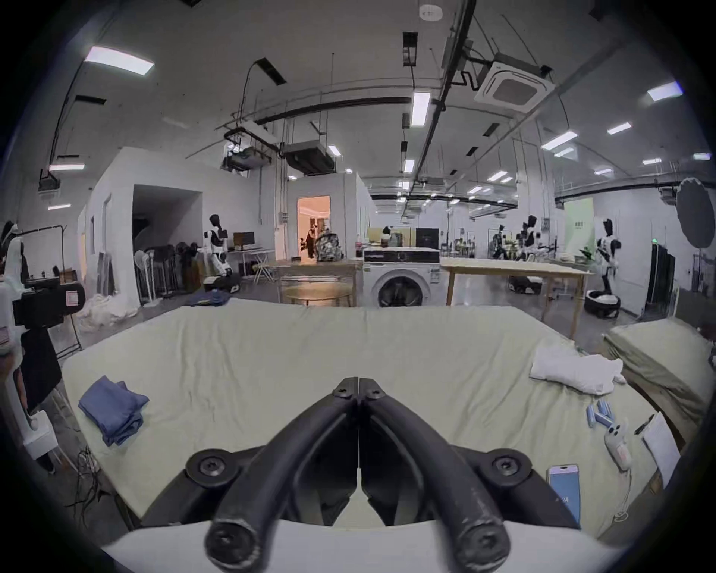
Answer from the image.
The picture puts pixel (253, 272) at a depth of 539 cm.
In the comparison between pixel (296, 319) and pixel (272, 149), the closer to the camera is pixel (296, 319).
The camera depth at pixel (234, 169) is 519 cm.
